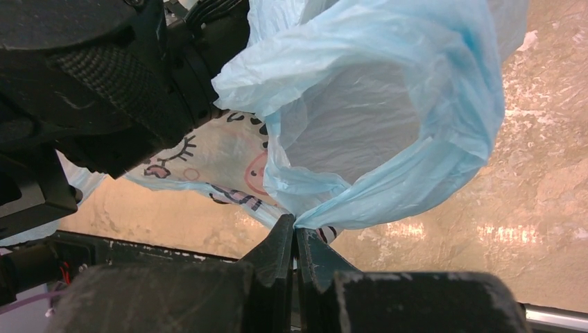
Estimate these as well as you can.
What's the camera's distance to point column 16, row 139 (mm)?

100 mm

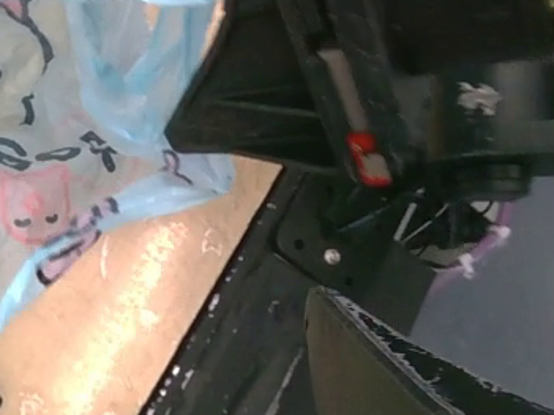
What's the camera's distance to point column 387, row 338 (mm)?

114 mm

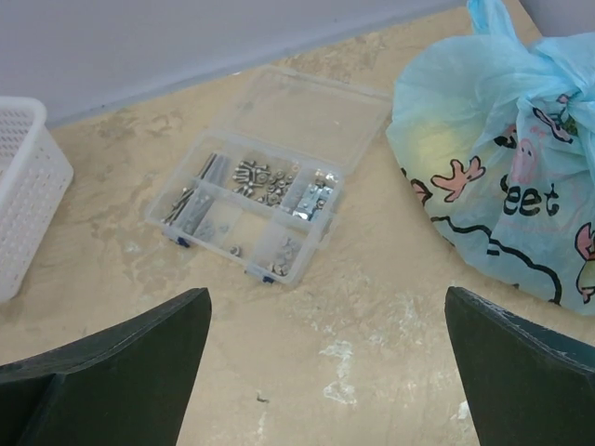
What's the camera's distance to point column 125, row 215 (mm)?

533 mm

